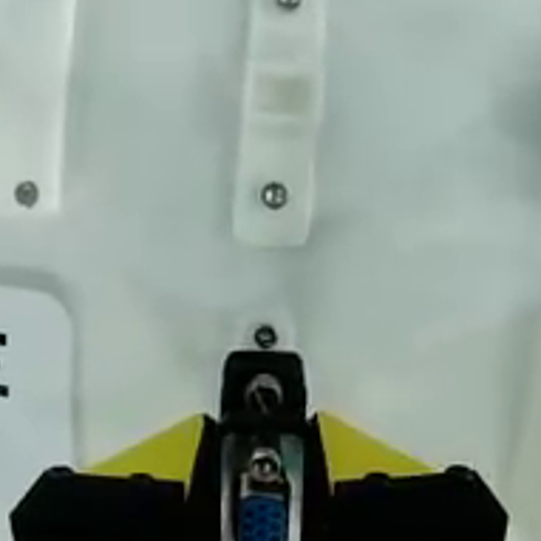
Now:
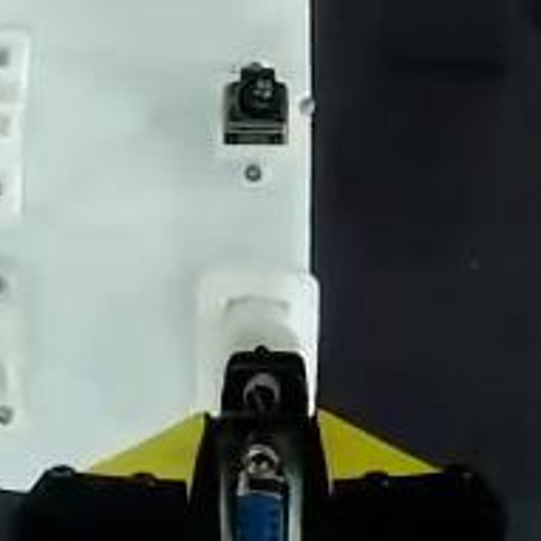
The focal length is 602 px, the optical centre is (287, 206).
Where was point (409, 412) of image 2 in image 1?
out of view
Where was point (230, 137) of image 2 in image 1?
out of view
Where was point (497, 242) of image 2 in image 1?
out of view
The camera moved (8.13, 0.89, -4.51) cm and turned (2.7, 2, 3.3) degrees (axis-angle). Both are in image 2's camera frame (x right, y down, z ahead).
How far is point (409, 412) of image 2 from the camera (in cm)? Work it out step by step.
In image 1: out of view, so can't triangulate
Depth by eye ≈ 19.1 cm
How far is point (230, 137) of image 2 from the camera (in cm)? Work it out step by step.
In image 1: out of view, so can't triangulate
Depth by eye ≈ 16.0 cm
